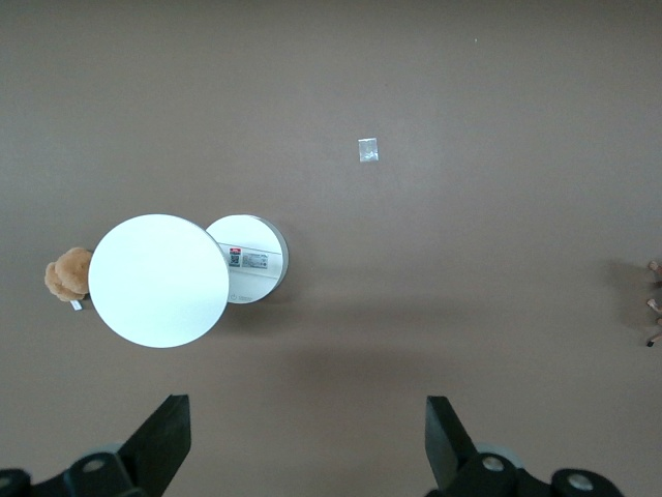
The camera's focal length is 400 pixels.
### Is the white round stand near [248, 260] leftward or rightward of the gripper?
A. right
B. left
B. left

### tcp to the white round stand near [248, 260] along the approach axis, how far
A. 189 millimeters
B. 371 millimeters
B. 371 millimeters

